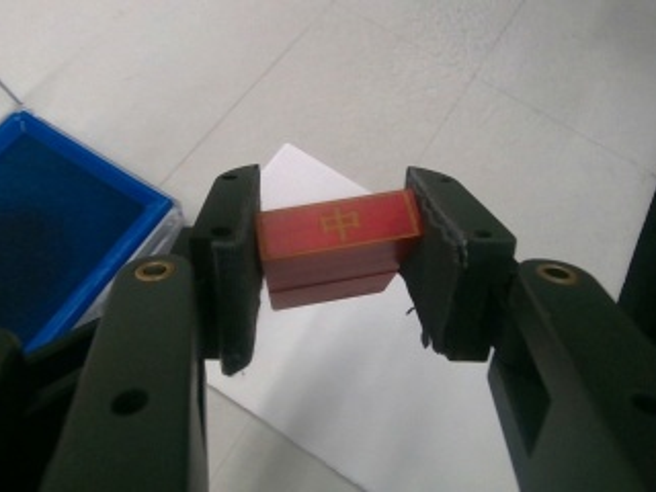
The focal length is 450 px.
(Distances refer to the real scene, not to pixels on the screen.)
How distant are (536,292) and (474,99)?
0.640ft

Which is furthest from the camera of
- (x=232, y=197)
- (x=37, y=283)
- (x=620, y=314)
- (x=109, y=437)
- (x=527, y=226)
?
(x=527, y=226)

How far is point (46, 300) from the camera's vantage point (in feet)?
0.514

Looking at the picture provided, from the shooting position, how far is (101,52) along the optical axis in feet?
0.729

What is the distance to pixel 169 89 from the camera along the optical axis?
0.219m

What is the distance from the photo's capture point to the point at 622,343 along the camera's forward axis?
63 mm

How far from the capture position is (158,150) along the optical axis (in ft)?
0.669

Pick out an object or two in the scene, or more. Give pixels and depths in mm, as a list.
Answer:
- red block [337,244]: 94 mm
- blue tray [21,251]: 163 mm

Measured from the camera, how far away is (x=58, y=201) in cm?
17.3

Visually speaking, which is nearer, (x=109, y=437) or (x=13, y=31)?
(x=109, y=437)

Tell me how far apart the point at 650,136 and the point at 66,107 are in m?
0.303

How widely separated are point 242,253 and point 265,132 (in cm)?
14.9

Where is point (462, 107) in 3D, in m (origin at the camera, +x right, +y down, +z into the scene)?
(0.070, -0.073, 0.239)

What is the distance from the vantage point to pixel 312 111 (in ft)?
0.737

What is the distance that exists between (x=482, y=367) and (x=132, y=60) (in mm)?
221

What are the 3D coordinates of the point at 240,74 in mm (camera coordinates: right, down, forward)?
(-45, -89, 228)

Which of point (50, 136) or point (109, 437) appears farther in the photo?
point (50, 136)

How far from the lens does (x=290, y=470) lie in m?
0.159
